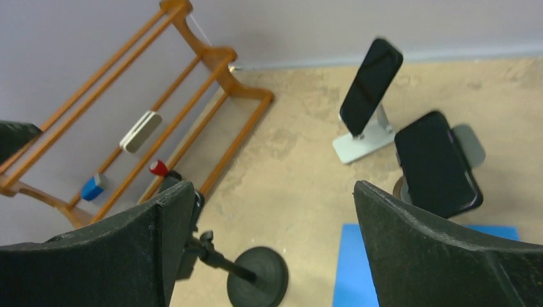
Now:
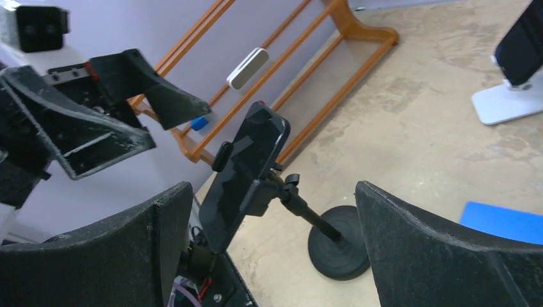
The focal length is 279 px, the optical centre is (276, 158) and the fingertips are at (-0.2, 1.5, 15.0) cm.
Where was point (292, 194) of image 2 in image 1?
[209, 250]
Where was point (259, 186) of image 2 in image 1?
[185, 253]
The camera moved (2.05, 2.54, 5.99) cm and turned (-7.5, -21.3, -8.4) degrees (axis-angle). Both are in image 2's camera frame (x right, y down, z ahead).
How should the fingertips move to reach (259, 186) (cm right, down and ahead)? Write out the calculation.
Same point in image 1: (185, 253)
Lens distortion: small, but the shift is too small to rely on once the turn is undone
Depth ≈ 24.0 cm
Right of the camera = (x − centre x) × depth / focal length = (259 − 276) × 24.0 / 279 = -1.5 cm
Down from the camera = (y − centre y) × depth / focal length = (186 − 158) × 24.0 / 279 = 2.4 cm
Offset = (right, down, depth) − fingertips = (-1.5, 2.4, 24.0) − (-0.2, 1.5, 15.0) = (-1.3, 0.9, 9.0) cm
Between the fingers? no
